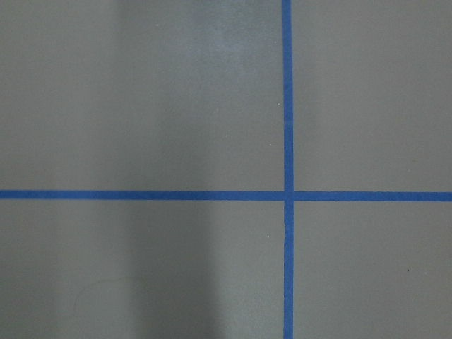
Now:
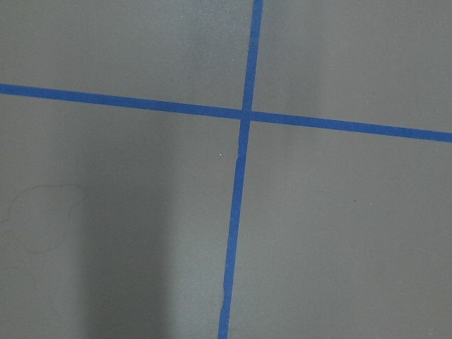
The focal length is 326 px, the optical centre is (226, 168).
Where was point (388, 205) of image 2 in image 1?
[446, 275]
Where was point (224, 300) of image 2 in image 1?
out of view
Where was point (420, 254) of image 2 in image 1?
out of view
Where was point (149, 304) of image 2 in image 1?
out of view
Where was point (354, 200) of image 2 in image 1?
[410, 270]
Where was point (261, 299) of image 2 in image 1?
out of view
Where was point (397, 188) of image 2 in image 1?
out of view
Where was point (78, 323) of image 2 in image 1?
out of view
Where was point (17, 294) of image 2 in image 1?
out of view
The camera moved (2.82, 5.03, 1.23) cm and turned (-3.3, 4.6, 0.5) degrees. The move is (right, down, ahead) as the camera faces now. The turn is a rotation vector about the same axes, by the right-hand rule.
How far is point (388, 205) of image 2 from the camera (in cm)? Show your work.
Same point in image 1: (446, 275)
Lens distortion: small
With the camera's turn undone = (446, 275) rotated by (3.3, -4.6, -0.5) degrees = (407, 248)
Shift in y = 248 - 205 = 43 px
Pixels from centre = 248 - 168 = 80 px
Depth = (focal length · move down - pixels from centre · move ahead) / shift = (326 · 5.03 - 80 · 1.23) / 43 = (1639.78 - 98.4) / 43 = 1541.38 / 43 = 35.8 cm
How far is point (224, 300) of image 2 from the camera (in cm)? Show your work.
Same point in image 1: out of view, so can't triangulate
Depth by eye ≈ 34.6 cm
